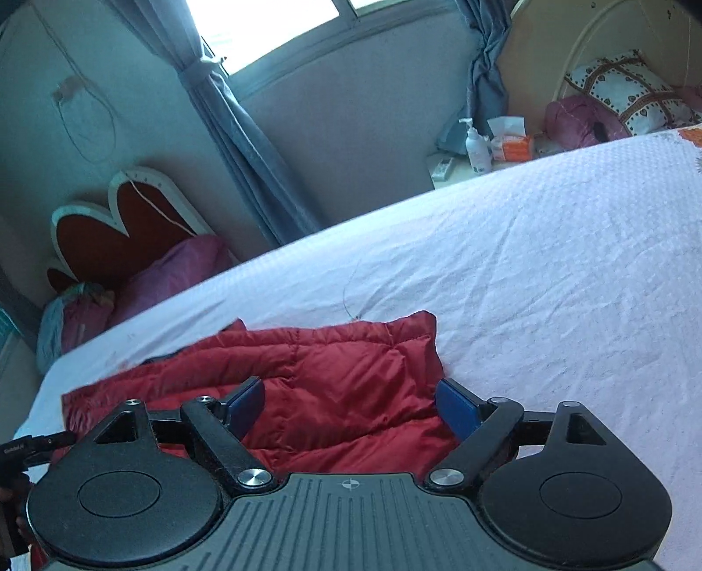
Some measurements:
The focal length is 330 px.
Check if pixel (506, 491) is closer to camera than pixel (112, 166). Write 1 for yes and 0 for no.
1

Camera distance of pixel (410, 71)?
roughly 843 millimetres

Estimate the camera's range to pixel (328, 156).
roughly 1078 millimetres

